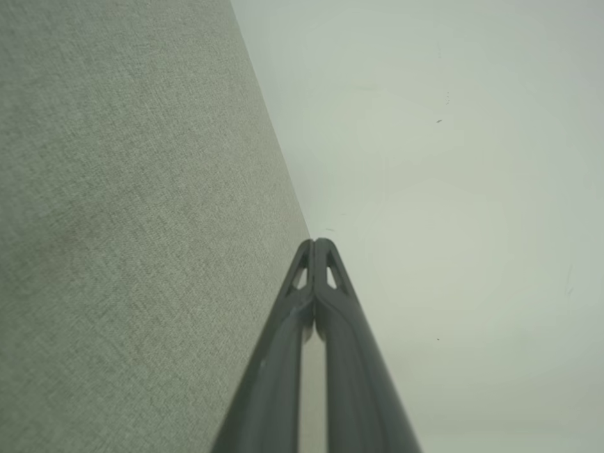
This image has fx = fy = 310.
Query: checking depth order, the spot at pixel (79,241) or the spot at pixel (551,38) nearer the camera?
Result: the spot at pixel (79,241)
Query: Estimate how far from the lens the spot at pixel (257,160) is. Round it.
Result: around 36 cm
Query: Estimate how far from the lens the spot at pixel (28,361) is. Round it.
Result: around 12 cm
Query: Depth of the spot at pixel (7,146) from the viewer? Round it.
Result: around 12 cm
